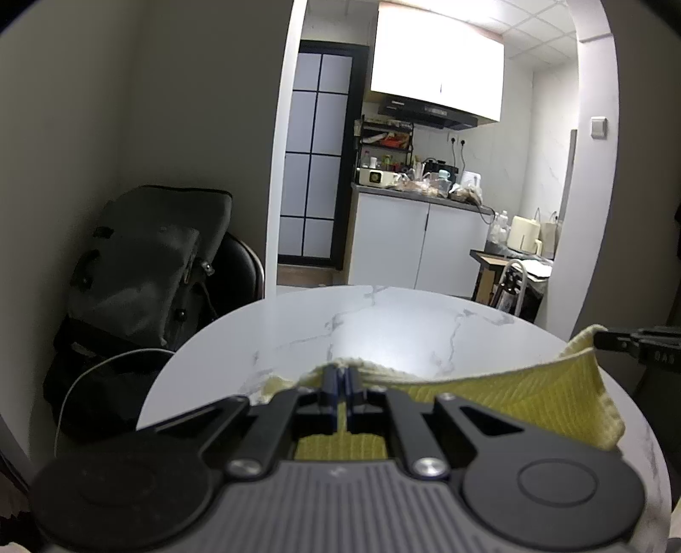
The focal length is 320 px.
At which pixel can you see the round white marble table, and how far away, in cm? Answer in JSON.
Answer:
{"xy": [383, 323], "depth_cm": 42.1}

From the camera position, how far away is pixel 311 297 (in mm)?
473

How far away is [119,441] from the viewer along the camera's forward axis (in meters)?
0.06

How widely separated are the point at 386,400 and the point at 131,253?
0.68 metres

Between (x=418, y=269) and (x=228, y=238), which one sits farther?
(x=418, y=269)

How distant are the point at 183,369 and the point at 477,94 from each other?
2468 mm

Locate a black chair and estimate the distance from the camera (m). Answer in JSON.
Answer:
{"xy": [243, 272], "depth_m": 0.725}

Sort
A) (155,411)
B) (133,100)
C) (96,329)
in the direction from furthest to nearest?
(133,100), (96,329), (155,411)

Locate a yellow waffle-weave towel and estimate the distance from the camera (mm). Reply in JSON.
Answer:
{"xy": [511, 400], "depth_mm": 191}

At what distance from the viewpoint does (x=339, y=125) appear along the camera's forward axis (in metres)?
2.28

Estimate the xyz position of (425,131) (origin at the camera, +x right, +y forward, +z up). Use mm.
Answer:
(724, 2252, 1395)

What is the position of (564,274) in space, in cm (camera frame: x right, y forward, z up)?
(95.9, 107.8, 11.1)

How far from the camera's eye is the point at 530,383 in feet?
0.64

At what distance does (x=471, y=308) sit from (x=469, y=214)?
5.871ft

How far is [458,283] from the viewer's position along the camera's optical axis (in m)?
2.25

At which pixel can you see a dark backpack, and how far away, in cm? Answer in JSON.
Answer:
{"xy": [145, 264], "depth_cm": 58.2}

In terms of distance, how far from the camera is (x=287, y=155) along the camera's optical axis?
93.57 inches

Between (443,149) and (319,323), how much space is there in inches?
97.56

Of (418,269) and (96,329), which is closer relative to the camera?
(96,329)

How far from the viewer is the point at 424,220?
2.06m

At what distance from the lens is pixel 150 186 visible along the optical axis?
2.227 ft

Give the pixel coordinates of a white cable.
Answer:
[104,362]
